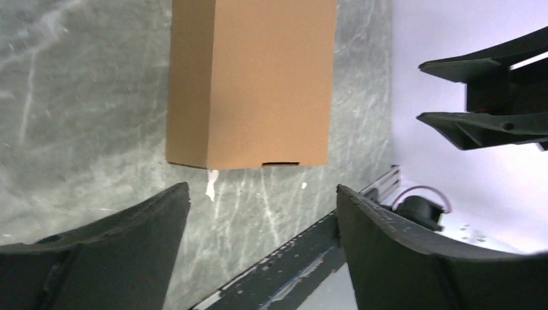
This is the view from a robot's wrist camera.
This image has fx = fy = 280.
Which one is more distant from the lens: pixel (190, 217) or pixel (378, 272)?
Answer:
pixel (190, 217)
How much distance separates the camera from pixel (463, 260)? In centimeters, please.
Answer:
around 5.1 centimetres
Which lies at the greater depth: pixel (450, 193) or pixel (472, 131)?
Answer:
pixel (450, 193)
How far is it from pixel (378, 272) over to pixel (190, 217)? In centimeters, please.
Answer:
around 22.1 centimetres
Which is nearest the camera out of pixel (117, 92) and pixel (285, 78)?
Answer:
pixel (117, 92)
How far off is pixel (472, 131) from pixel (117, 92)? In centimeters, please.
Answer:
around 35.2 centimetres
